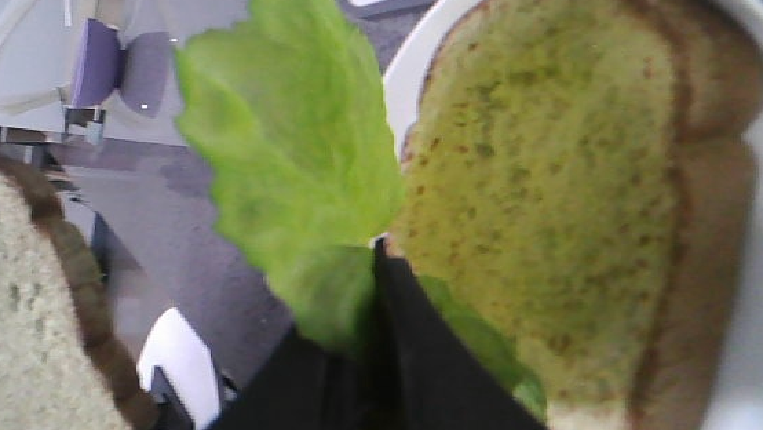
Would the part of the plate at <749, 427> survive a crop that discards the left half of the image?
yes
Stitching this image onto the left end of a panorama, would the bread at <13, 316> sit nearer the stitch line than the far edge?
no
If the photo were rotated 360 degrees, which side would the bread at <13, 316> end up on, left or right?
left
